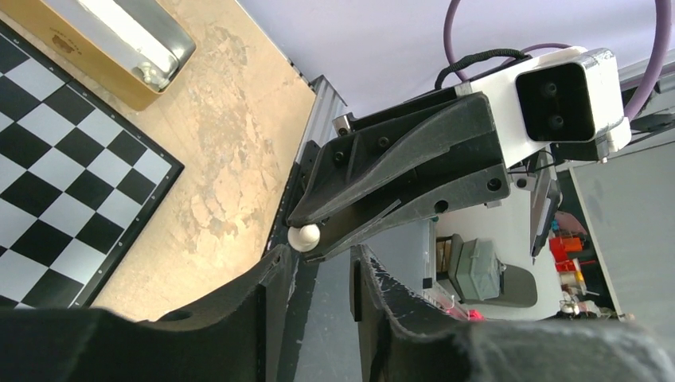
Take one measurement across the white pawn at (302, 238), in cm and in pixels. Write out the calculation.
Actual size ≈ 1.5 cm
Edges: (288, 240), (319, 236)
Apparent size = √((319 - 288)² + (240 - 236)²) = 31 px
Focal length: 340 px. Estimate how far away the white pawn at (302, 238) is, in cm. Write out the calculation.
Depth = focal length × actual size / apparent size = 340 × 1.5 / 31 = 16.5 cm
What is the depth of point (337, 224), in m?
0.18
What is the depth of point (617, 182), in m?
2.64
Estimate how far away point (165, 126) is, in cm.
44.1
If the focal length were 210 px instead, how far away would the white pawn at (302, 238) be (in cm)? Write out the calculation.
Depth = focal length × actual size / apparent size = 210 × 1.5 / 31 = 10.2 cm
